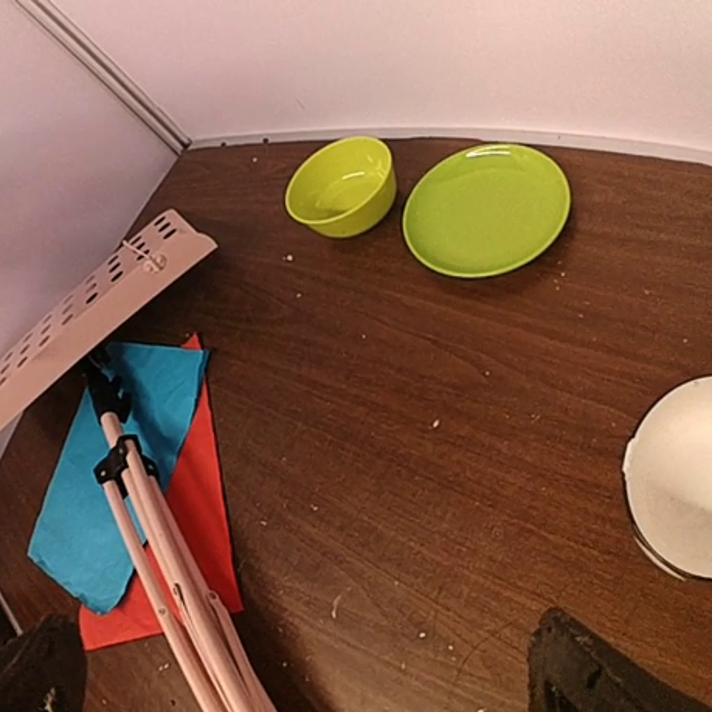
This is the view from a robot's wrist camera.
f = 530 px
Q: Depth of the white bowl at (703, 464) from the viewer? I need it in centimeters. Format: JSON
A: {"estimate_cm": 24.3}
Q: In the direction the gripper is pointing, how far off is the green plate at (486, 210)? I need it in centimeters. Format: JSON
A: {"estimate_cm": 38.5}
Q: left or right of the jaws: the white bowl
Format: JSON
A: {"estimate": "right"}
